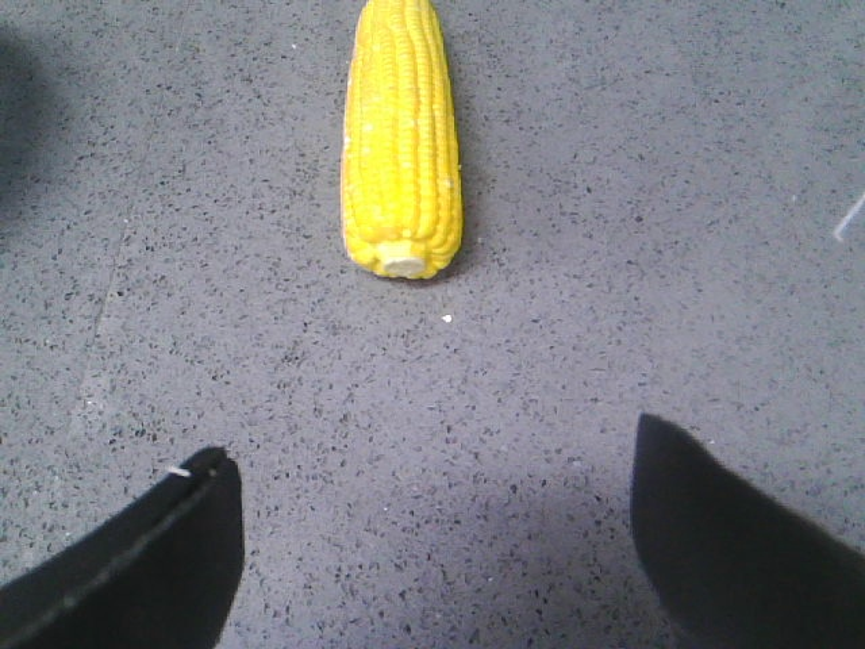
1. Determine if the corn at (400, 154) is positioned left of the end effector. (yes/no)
Yes.
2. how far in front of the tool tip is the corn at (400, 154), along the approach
179 mm.
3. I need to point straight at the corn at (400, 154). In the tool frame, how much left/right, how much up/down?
Left: 16 mm, then up: 34 mm.
